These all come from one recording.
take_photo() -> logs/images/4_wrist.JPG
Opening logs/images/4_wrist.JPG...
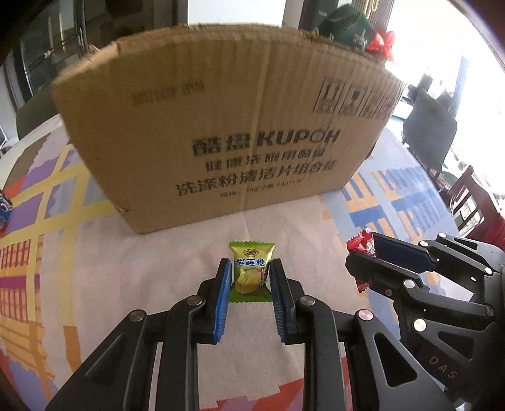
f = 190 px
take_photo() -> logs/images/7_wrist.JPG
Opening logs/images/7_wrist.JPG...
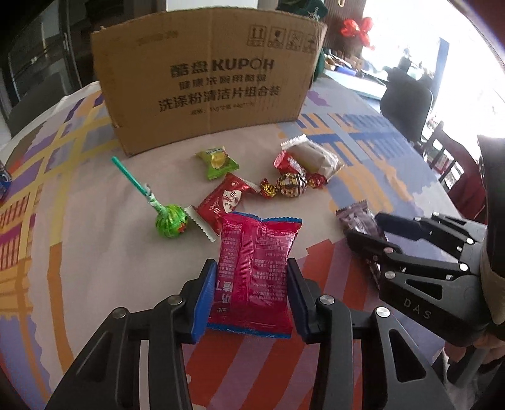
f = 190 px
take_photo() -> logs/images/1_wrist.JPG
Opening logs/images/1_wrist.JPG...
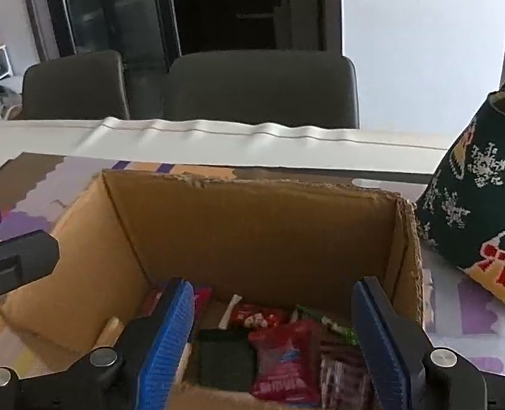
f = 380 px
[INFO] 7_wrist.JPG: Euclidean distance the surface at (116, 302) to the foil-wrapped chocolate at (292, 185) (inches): 6.9
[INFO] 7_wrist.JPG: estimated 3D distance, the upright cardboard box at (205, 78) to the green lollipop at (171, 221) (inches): 5.3
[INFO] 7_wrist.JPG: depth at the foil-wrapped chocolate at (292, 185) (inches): 6.5
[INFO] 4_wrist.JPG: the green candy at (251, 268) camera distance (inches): 4.5
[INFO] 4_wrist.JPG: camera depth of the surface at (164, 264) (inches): 6.0
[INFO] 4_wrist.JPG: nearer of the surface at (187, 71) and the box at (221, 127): surface at (187, 71)
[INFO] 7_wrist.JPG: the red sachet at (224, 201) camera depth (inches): 5.7
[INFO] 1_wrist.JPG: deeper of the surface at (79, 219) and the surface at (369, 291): surface at (79, 219)
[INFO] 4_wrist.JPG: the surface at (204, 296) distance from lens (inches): 3.4
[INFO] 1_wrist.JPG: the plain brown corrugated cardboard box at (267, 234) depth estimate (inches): 10.8
